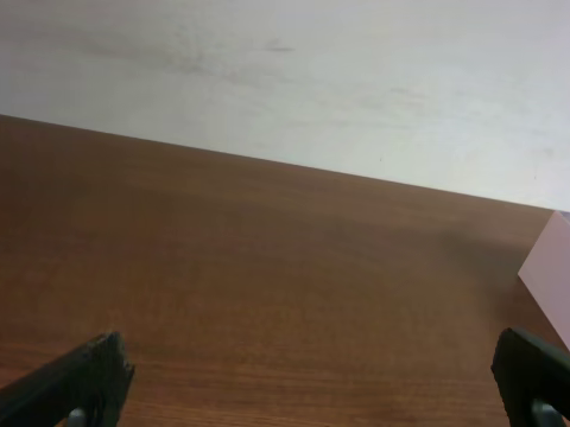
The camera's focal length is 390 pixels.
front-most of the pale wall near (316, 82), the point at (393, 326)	The point at (393, 326)
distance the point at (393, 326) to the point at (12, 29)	635 millimeters
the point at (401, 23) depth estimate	518 millimeters
